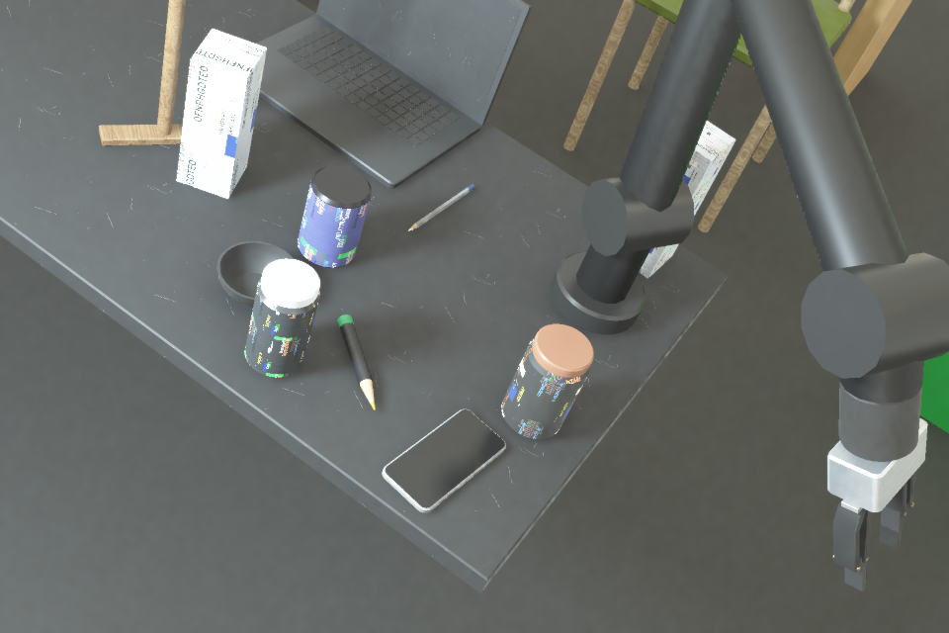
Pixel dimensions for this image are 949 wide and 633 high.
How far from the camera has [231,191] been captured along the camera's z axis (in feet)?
4.897

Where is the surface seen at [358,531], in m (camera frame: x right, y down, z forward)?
(-0.194, 0.360, 1.950)

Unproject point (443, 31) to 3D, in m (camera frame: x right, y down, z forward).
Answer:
(-0.045, -0.412, 1.684)

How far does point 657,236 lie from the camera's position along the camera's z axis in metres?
1.403

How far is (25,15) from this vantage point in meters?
1.625

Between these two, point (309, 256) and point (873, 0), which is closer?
point (309, 256)

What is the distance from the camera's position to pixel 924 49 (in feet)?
12.135

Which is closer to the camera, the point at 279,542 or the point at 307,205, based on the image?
the point at 307,205

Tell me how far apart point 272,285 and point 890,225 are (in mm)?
615

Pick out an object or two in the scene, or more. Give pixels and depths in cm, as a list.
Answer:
- phone [444, 460]: 129.1 cm
- box [219, 112]: 139.5 cm

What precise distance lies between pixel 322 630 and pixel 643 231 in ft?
2.785

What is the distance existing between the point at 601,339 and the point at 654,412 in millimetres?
857

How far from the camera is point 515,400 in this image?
132.8 centimetres

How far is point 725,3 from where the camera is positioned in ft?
3.975

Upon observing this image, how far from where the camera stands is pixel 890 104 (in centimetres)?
340.4

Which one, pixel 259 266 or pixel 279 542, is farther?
pixel 279 542

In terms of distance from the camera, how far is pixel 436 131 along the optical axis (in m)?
1.678

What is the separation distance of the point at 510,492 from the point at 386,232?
1.349ft
